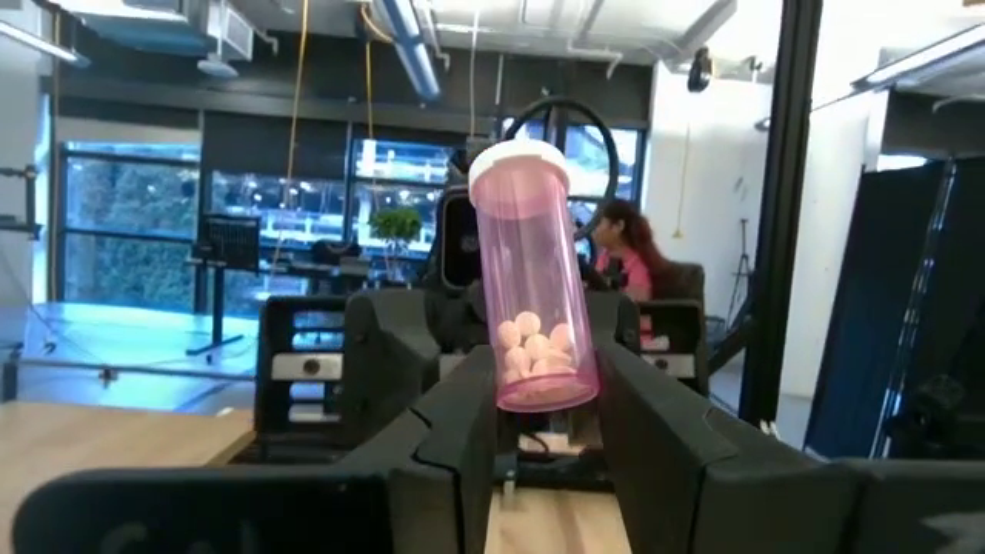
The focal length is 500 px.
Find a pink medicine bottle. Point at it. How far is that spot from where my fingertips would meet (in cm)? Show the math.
Where the fingertips would meet: at (543, 369), depth ≈ 11.0 cm
Pink medicine bottle: at (517, 174), depth ≈ 11.7 cm
Forward = object depth - fingertip depth = 11.7 - 11.0 = 0.7 cm
Right of the fingertips ≈ -0.5 cm
Down from the fingertips ≈ -4.4 cm
Straight-line distance = √(forward² + right² + down²) = √(0.7² + (-0.5)² + (-4.4)²) = 4.5 cm
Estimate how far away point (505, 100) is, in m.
4.003
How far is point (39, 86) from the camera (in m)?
3.692
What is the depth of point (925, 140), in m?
3.510
